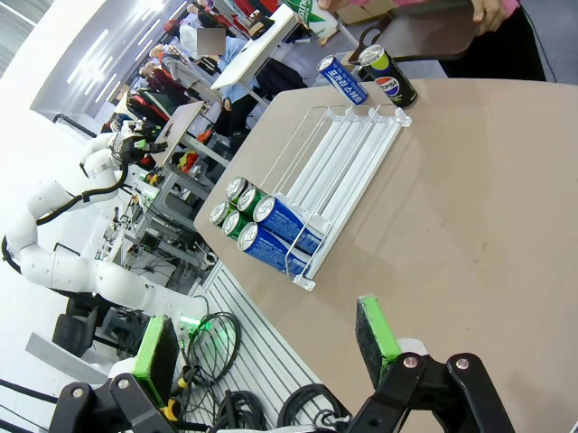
pixel column 486, row 335 camera range (inches): 13.1
pixel column 491, row 87 depth (inches): 18.0
nearer the camera, pixel column 549, row 143 or pixel column 242, row 363: pixel column 549, row 143
pixel column 17, row 80 observed depth (inches): 116.1
nearer to lens (pixel column 63, row 82 / pixel column 355, row 407): pixel column 355, row 407
estimated 3D distance, pixel column 486, row 335 to pixel column 355, row 407 (inches): 8.1
